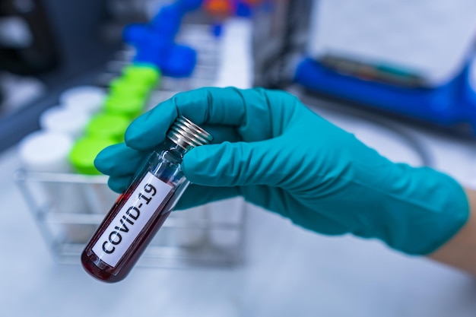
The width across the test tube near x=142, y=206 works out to 27 millimeters.
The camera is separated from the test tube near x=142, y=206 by 266 millimeters.
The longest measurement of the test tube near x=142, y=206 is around 101 millimeters.
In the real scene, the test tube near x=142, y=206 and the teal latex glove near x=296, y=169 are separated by 93 millimeters, point to point.
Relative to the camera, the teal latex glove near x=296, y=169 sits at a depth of 289 millimeters.
